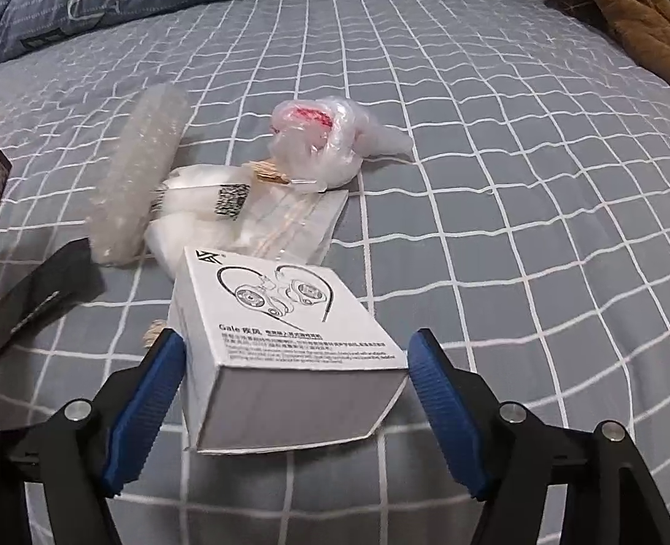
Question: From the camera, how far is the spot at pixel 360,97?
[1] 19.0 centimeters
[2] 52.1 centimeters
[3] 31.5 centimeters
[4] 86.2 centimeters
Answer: [3] 31.5 centimeters

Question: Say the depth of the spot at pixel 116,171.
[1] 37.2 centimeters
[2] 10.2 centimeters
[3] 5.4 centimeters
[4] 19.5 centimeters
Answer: [4] 19.5 centimeters

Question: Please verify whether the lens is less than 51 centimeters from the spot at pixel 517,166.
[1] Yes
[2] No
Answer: [1] Yes

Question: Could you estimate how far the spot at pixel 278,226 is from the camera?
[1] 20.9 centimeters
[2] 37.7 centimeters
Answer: [1] 20.9 centimeters

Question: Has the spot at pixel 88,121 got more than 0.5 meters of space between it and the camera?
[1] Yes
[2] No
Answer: [2] No

